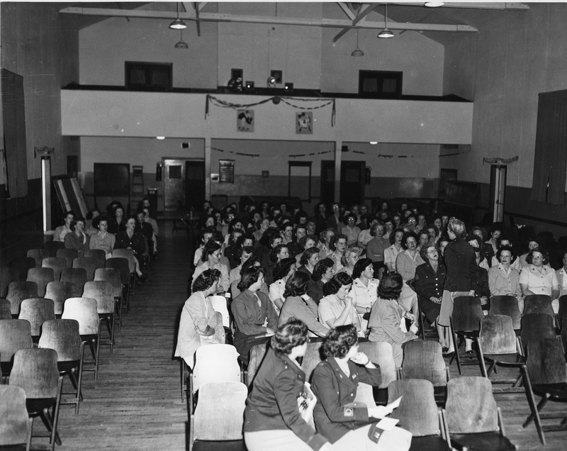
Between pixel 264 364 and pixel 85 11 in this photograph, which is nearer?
pixel 264 364

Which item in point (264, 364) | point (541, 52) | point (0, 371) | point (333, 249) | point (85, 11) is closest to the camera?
point (264, 364)

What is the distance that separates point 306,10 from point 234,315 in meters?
15.9

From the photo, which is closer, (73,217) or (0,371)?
(0,371)

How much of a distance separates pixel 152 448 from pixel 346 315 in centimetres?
199

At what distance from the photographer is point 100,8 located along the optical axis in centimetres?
1698

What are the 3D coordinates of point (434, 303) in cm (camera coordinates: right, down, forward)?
(174, 90, 711)

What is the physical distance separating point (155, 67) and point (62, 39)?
13.0 ft

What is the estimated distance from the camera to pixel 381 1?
28.9 feet

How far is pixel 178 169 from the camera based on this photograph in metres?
21.3

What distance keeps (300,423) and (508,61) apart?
14.3 meters

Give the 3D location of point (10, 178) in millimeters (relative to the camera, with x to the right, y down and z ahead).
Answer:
(-4673, -808, 10562)

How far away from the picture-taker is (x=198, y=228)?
47.9ft

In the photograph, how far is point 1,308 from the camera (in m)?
5.96

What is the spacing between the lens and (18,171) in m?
11.0

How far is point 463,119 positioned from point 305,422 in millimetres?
15998

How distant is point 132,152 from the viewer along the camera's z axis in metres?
21.1

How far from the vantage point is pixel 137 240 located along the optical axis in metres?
10.4

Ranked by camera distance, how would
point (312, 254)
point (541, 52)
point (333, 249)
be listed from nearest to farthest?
point (312, 254)
point (333, 249)
point (541, 52)

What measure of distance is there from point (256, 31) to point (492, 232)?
1198cm

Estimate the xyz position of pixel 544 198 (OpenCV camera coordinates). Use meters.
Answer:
(5.80, -0.59, 13.68)

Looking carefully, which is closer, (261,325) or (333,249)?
(261,325)

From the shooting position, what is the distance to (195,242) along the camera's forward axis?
13375 millimetres
